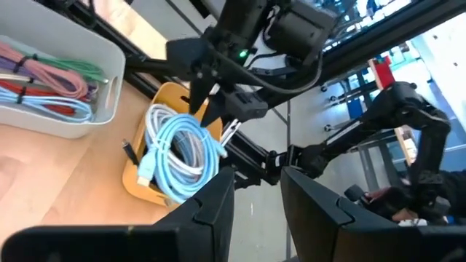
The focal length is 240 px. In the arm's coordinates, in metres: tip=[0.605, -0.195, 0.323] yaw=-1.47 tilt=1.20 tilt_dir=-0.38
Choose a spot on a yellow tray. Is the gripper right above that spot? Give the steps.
Yellow tray: at (172, 91)
Where the gripper would land: (42, 251)
Offset right in the picture ≈ 0.075 m
Offset up in the picture ≈ 0.272 m
Picture right, in the arm's axes = (cos(yaw), sin(yaw)) = (cos(-1.47), sin(-1.47)) = (0.101, -0.995)
Picture up, in the arm's axes = (-sin(yaw), cos(yaw)) = (0.995, 0.101)
Move = offset right × picture right + offset up × picture up = 0.075 × (0.101, -0.995) + 0.272 × (0.995, 0.101) = (0.278, -0.047) m
Goal = tip + move = (0.605, -0.195) + (0.278, -0.047) = (0.883, -0.242) m
Length of the move = √(0.278² + (-0.047)²) = 0.282 m
Lined up (within 0.02 m)? 0.282 ≥ 0.02, so no
